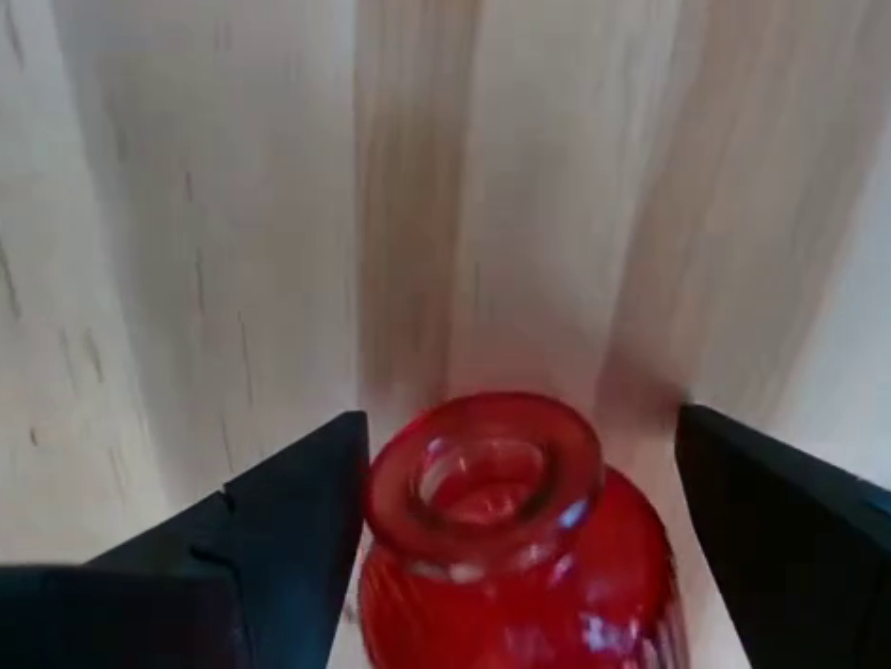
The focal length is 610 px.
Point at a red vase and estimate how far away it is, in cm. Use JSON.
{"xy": [518, 571], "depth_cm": 8.6}
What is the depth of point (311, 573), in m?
0.078
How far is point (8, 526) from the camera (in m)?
0.143
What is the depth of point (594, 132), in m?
0.091
